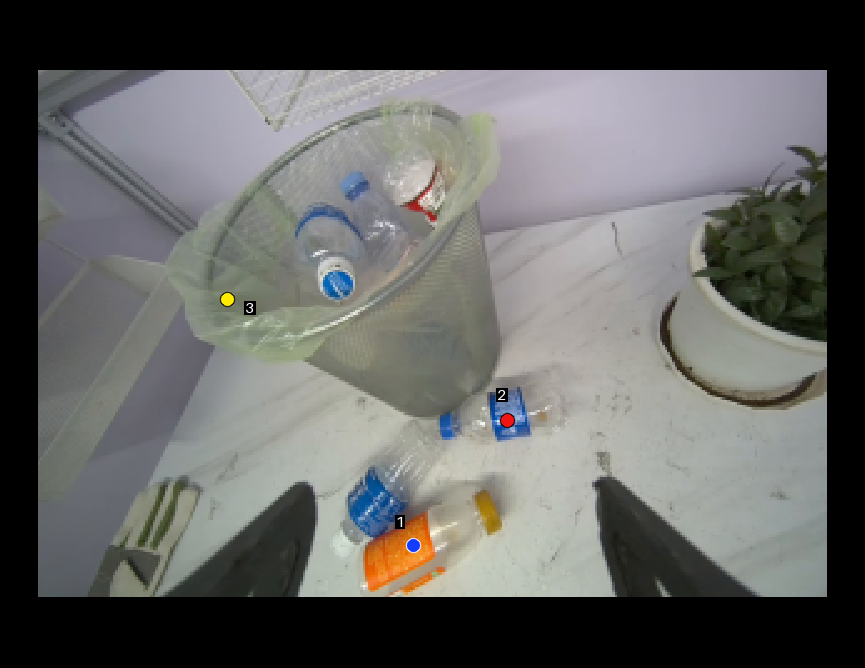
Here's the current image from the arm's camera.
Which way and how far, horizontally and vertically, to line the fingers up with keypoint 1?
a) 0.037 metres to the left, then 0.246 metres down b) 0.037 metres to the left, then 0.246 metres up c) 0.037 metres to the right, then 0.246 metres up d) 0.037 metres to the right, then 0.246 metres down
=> a) 0.037 metres to the left, then 0.246 metres down
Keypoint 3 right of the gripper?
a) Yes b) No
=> b) No
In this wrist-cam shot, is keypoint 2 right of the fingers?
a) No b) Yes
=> b) Yes
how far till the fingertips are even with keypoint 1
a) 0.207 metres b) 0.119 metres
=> b) 0.119 metres
